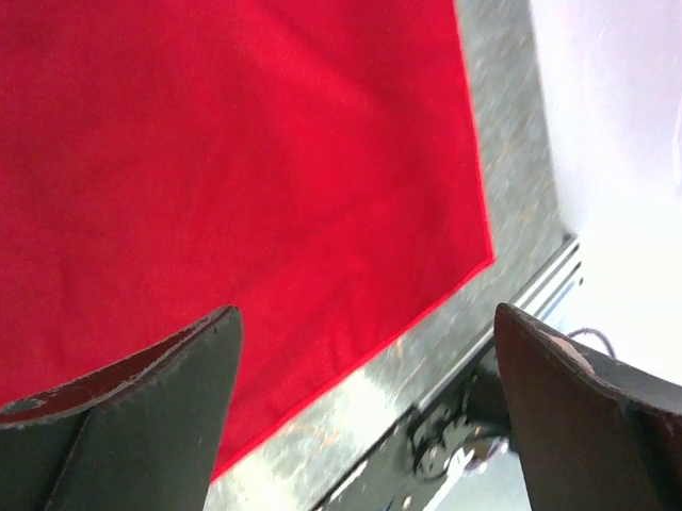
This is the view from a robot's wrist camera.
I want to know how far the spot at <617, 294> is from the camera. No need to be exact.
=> Looks like 657 mm.
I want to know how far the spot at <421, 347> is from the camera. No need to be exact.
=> Looks like 450 mm.
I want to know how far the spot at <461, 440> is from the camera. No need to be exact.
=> Looks like 492 mm.
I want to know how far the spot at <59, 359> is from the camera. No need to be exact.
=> Looks like 254 mm.
